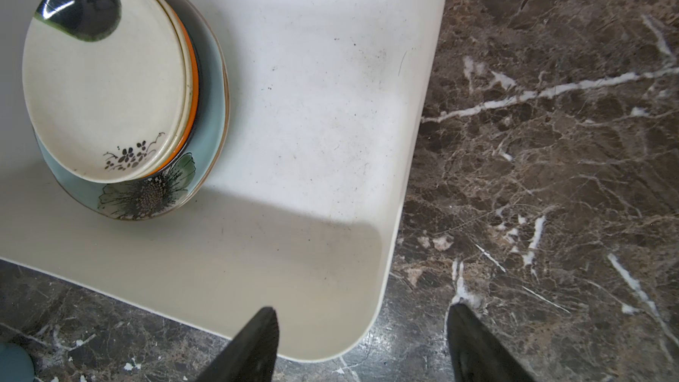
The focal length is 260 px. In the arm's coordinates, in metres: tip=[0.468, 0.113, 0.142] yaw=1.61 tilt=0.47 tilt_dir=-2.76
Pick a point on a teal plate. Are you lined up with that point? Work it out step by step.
Teal plate: at (140, 199)
Spot straight below the gripper: (385, 234)
Gap right in the image ~ -0.224 m
Gap up in the image ~ 0.026 m
Image right, in the arm's axes = (cos(yaw), sin(yaw)) = (cos(1.61), sin(1.61)) = (-0.039, 0.999)
Image up, in the arm's axes = (-sin(yaw), cos(yaw)) = (-0.999, -0.039)
Move = gap right * image right + gap up * image up = -0.224 * (-0.039, 0.999) + 0.026 * (-0.999, -0.039) = (-0.017, -0.225) m
New position = tip + move = (0.468, 0.113) + (-0.017, -0.225) = (0.451, -0.112) m
Distance to move = sqrt((-0.017)**2 + (-0.225)**2) = 0.226 m
Lined up (within 0.02 m)? 0.226 >= 0.02, so no
